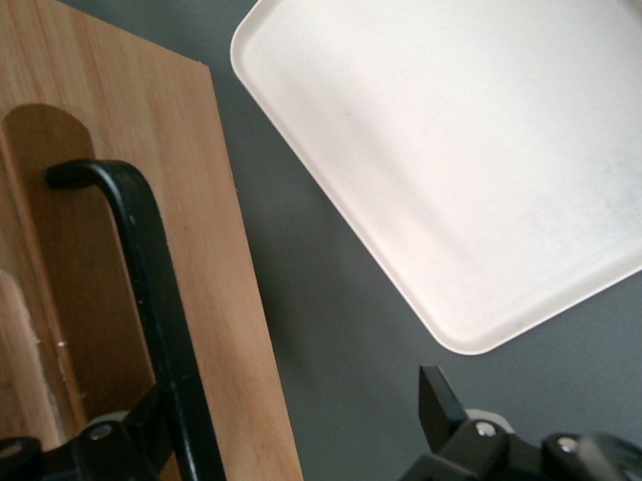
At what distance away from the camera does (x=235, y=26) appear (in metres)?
0.38

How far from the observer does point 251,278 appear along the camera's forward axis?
0.23 m

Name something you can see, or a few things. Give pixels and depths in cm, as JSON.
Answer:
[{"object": "handle", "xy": [151, 301], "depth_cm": 11.1}]

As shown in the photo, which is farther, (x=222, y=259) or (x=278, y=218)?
(x=278, y=218)

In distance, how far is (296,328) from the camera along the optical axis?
422 millimetres

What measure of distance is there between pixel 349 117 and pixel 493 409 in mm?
304

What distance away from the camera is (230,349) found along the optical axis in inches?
7.71

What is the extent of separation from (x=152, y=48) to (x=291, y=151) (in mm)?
193

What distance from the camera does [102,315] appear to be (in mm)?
138

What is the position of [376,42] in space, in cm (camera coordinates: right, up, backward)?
(4.5, 17.5, -33.8)

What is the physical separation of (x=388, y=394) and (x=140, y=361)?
0.999 ft

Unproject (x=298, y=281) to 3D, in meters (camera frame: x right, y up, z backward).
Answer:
(-0.029, -0.043, -0.411)

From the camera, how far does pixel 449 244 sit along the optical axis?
1.131 ft

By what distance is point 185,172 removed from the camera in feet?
0.66

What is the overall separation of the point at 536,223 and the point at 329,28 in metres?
0.25

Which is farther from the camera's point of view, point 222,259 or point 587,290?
point 587,290

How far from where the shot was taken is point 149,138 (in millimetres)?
184

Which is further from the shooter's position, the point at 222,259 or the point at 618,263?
the point at 618,263
